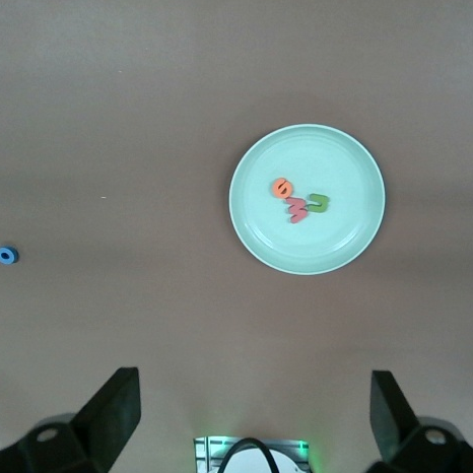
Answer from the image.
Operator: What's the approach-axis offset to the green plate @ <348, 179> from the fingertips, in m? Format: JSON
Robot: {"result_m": 0.356}
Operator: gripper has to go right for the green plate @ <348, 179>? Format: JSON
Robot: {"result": true}
